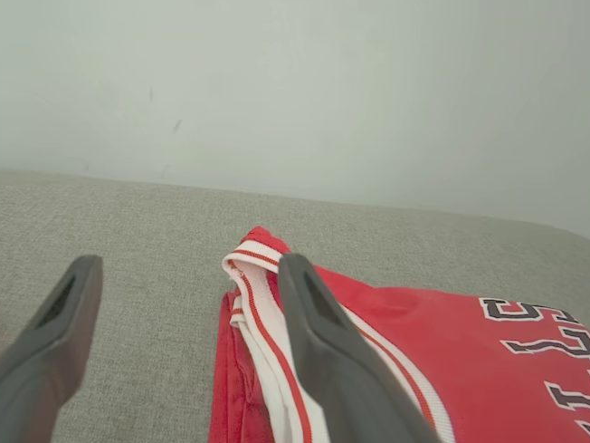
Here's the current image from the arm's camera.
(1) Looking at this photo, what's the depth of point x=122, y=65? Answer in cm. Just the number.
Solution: 47.7
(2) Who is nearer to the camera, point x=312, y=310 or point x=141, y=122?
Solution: point x=312, y=310
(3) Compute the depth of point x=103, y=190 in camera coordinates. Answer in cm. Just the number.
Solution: 36.1
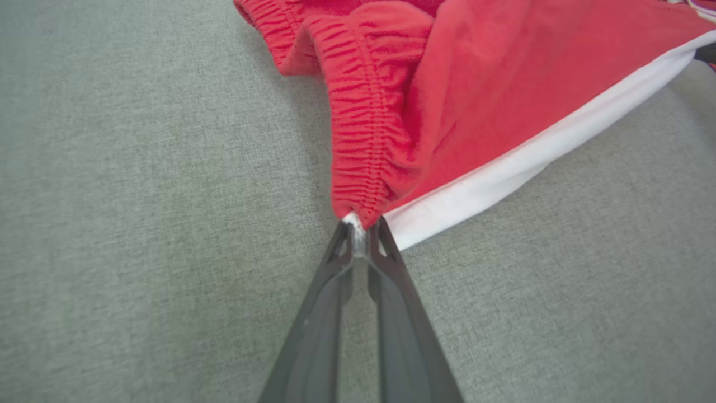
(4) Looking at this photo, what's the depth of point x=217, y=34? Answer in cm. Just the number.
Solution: 15.1
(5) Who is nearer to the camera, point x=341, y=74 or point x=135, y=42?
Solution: point x=341, y=74
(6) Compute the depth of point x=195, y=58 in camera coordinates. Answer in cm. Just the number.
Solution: 14.0
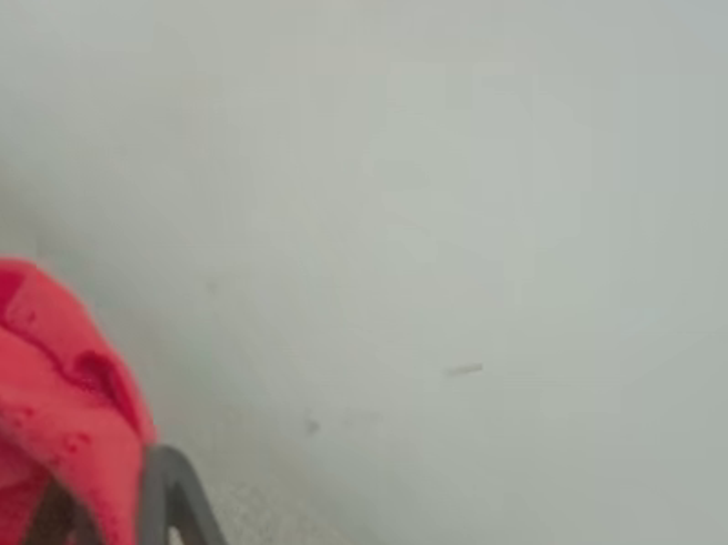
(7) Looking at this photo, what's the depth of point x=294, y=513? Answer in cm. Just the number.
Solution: 30.9
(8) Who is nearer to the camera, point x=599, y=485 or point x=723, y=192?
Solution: point x=723, y=192
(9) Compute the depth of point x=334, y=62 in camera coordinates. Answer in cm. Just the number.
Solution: 38.6
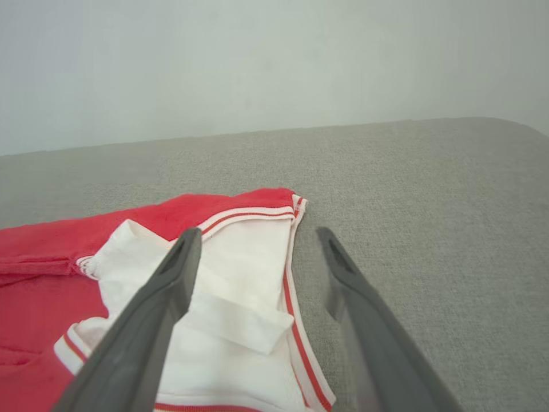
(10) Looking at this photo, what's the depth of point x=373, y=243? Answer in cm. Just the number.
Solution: 21.4
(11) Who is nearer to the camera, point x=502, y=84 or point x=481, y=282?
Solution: point x=481, y=282
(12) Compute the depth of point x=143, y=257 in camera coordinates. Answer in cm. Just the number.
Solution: 17.3
